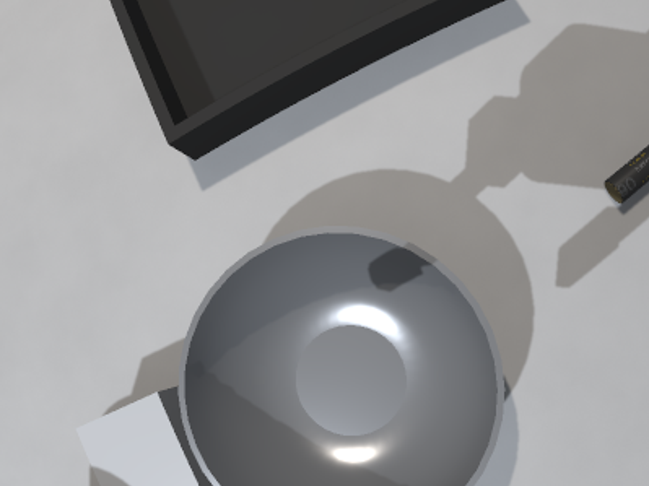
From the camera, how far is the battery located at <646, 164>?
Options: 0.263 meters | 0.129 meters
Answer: 0.263 meters
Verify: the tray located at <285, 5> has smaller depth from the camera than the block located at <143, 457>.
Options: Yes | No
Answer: No
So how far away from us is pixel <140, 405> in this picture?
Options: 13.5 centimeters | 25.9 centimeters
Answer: 25.9 centimeters
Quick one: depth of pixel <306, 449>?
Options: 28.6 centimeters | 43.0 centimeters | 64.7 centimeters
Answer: 28.6 centimeters
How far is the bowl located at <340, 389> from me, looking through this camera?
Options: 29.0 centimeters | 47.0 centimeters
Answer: 29.0 centimeters
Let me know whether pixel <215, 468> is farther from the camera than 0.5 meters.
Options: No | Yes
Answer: No
